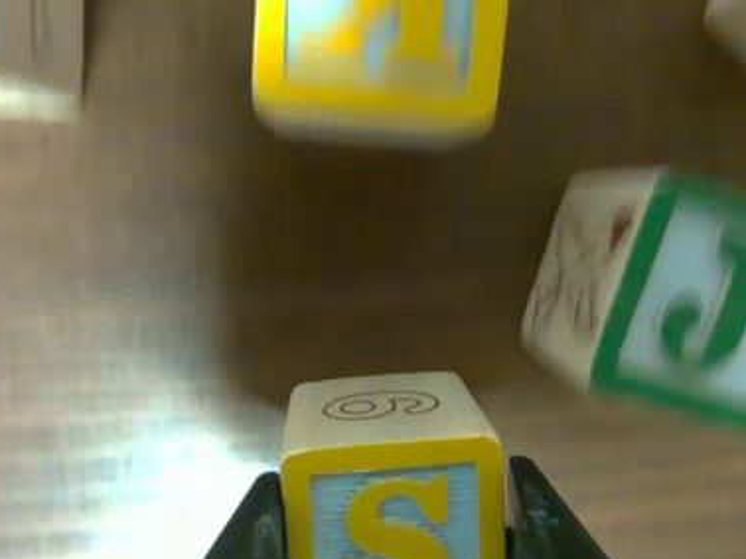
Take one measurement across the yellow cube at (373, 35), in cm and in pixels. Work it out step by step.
Actual size: about 2.9 cm
Edges: (255, 30), (501, 42)
Apparent size = sqrt((501 - 255)^2 + (42 - 30)^2) = 246 px
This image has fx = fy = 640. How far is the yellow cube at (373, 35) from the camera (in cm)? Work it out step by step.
Distance from the camera = focal length * actual size / apparent size = 640 * 2.9 / 246 = 7.5 cm
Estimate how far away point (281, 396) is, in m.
0.114
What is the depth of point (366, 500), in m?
0.082
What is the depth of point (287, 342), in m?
0.112
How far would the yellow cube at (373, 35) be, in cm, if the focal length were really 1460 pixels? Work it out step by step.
Distance from the camera = focal length * actual size / apparent size = 1460 * 2.9 / 246 = 17.2 cm
